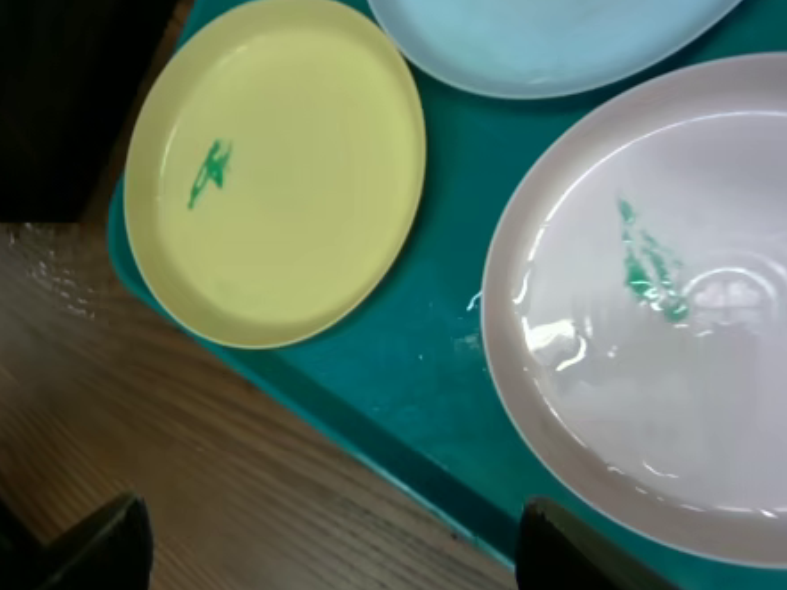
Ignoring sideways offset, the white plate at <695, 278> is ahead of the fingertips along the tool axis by 0.145 metres.
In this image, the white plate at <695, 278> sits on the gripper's right.
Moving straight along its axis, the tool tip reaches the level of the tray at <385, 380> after 0.180 metres.
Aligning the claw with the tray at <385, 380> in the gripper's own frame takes 0.026 metres right and 0.081 metres down.
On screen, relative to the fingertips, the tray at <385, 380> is higher.
